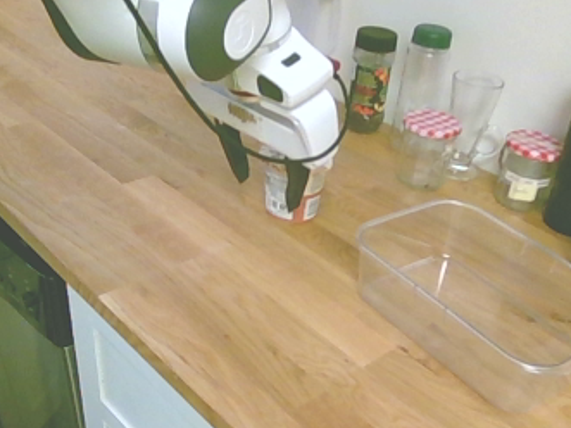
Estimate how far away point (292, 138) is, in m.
0.697
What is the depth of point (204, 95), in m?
0.760
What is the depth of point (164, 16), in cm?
52.9
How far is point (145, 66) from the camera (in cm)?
57.8
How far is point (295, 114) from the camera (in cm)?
65.6
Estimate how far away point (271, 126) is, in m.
0.709
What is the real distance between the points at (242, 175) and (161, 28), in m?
0.315
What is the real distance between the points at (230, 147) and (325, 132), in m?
0.168
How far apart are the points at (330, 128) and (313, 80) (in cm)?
5.6
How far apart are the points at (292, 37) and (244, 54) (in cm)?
11.4
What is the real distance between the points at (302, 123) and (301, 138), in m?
0.030
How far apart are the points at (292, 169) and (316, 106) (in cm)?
10.1
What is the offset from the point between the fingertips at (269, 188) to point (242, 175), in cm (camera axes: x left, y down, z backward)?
3.5, -1.9, -1.2
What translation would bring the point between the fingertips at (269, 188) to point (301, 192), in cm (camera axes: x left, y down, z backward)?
-3.7, 1.0, 3.9
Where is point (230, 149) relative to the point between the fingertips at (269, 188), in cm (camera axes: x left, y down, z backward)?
4.7, -4.4, 1.9
